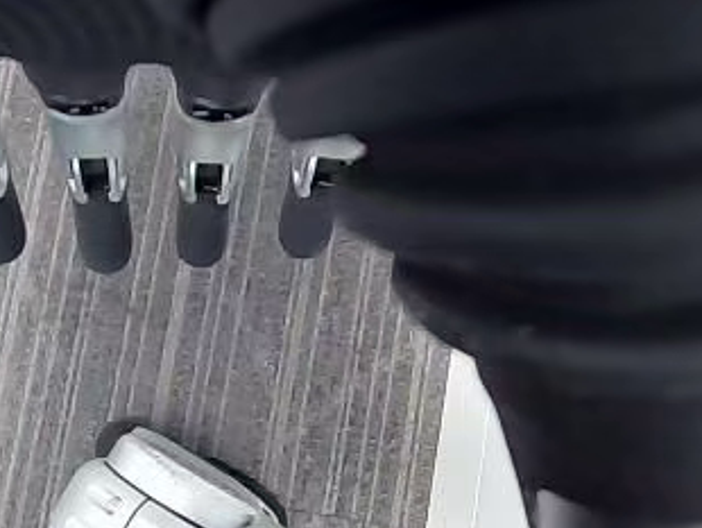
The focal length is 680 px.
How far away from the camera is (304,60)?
66mm

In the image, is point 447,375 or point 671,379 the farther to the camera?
point 447,375

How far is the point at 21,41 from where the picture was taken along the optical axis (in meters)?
0.083

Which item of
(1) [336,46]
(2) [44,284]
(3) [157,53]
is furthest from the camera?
(2) [44,284]

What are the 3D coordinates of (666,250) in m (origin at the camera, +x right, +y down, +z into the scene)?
(0.027, -0.001, 0.064)

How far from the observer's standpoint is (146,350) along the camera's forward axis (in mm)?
585

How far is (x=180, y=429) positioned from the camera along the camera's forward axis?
1.903 ft

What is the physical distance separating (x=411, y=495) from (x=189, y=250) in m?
0.483

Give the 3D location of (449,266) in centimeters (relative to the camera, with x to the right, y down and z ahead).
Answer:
(1.0, 0.0, 7.4)

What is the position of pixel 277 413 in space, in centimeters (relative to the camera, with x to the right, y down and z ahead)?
(-6.6, 13.5, 60.5)

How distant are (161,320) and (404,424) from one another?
0.791ft

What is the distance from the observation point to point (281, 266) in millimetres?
630

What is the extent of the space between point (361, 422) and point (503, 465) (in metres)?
0.137

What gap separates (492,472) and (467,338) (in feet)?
1.665

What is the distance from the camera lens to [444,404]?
2.123 ft

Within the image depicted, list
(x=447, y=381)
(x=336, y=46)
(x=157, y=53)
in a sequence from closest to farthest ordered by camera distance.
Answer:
(x=336, y=46) → (x=157, y=53) → (x=447, y=381)

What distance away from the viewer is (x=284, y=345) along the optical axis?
0.617 m

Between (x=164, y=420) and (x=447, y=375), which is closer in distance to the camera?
(x=164, y=420)

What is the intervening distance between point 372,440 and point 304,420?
0.066 meters

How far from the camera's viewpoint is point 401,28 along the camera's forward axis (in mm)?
60

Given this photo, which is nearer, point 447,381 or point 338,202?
point 338,202

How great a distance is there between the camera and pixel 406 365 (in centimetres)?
64.3

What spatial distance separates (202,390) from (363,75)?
55.9cm
